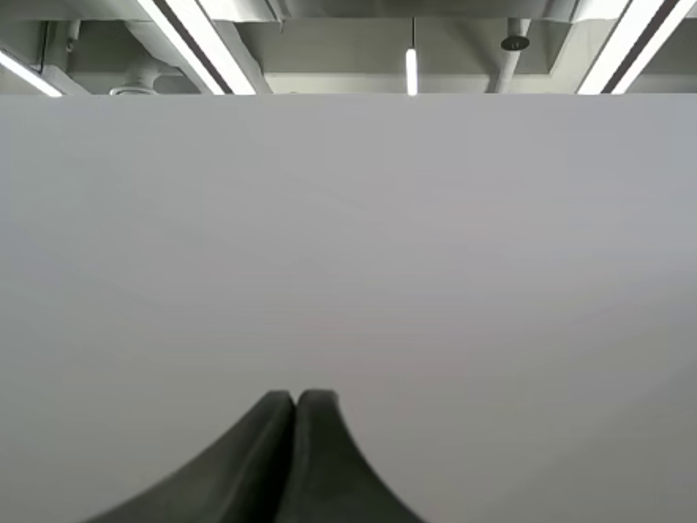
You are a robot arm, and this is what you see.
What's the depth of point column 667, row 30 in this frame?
233.8 centimeters.

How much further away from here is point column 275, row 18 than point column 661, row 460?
228.0 centimeters.

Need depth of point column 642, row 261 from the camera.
58.3 centimeters.

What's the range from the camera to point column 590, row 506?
55.8 centimeters.

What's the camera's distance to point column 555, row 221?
59.9 centimeters.

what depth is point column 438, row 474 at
58.1 centimeters.

